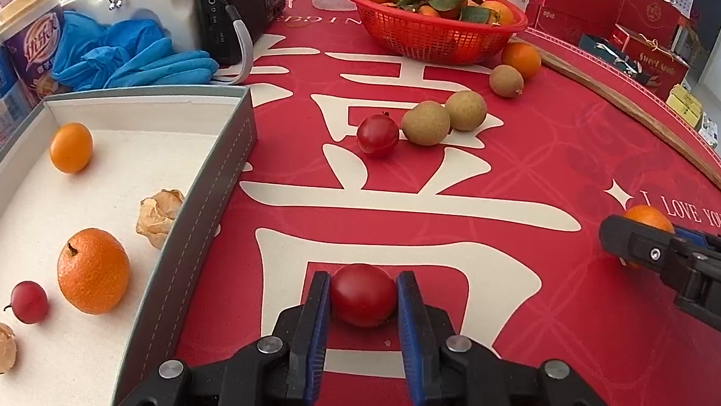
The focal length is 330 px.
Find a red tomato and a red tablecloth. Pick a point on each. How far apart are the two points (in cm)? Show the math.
Red tomato: at (363, 294), depth ≈ 10.8 cm
Red tablecloth: at (504, 209), depth ≈ 16.3 cm
Gap across the image ≈ 8.0 cm
Depth gap = 16.3 − 10.8 = 5.5 cm
Distance = √(gap across the image² + depth gap²) = √(8.0² + 5.5²) = 9.7 cm
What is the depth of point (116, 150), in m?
0.178
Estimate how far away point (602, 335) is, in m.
0.117
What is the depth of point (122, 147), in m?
0.180
